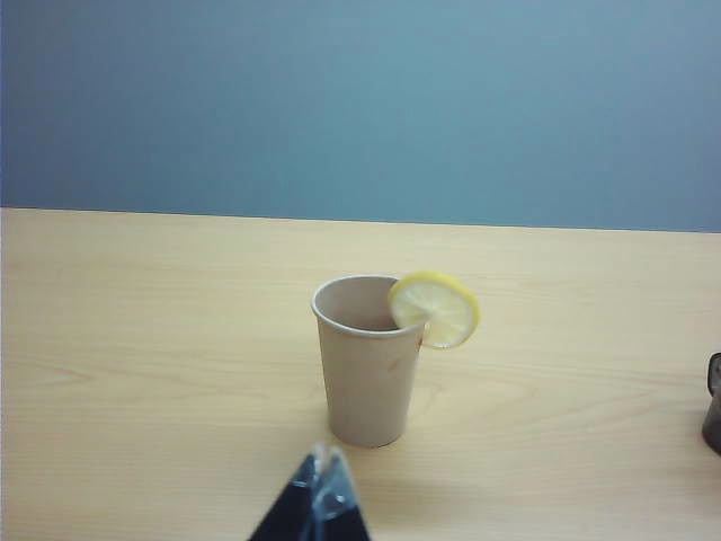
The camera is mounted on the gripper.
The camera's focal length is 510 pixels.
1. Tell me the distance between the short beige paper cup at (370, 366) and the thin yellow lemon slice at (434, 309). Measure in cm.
4.9
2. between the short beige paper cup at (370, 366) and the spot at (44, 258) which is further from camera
spot at (44, 258)
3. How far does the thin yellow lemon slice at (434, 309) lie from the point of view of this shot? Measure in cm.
29.1
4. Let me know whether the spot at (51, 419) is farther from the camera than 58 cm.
No
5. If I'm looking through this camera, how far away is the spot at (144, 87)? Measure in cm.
65.8
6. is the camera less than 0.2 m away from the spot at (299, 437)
No
